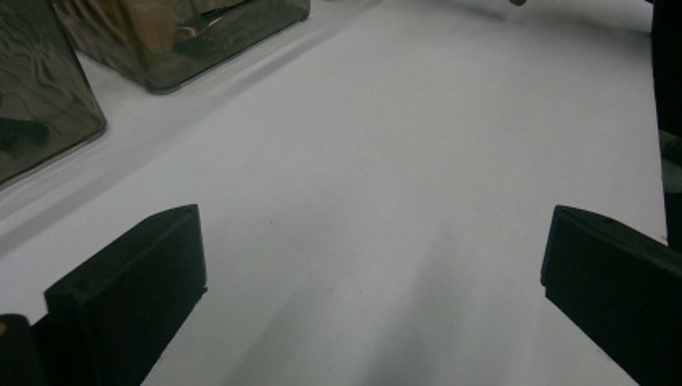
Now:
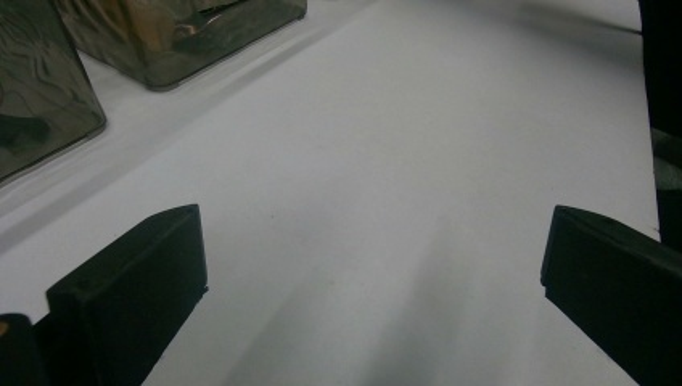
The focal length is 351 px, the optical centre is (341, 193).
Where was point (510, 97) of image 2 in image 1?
[515, 100]
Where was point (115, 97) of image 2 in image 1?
[115, 100]
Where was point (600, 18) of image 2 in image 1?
[608, 19]
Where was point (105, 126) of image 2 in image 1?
[105, 129]
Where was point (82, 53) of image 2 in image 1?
[84, 56]
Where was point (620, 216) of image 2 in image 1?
[626, 223]
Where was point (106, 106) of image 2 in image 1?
[107, 110]
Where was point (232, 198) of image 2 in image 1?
[231, 202]
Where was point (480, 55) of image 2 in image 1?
[484, 57]
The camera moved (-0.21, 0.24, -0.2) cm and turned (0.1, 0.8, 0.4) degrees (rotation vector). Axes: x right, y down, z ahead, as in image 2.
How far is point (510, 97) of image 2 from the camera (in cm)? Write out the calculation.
In image 1: (515, 100)
Lens distortion: small
Corrected for the turn = (515, 100) rotated by (-0.1, -0.8, -0.4) degrees = (508, 100)
Disparity in y = 100 − 97 = 3 px, too small to triangulate
Depth ≈ 24.6 cm
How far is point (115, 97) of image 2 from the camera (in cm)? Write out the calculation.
In image 1: (115, 100)
Lens distortion: small
Corrected for the turn = (115, 100) rotated by (-0.1, -0.8, -0.4) degrees = (107, 101)
Disparity in x = 107 − 115 = -8 px, too small to triangulate
Depth ≈ 19.3 cm
